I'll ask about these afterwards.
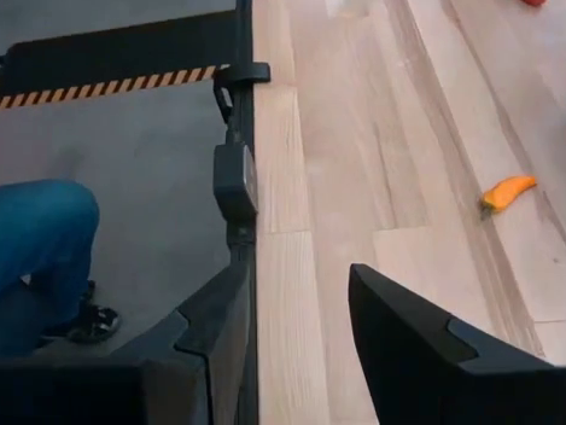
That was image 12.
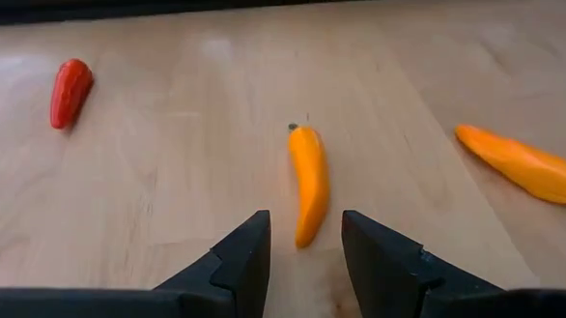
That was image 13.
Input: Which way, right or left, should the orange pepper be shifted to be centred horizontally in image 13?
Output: left
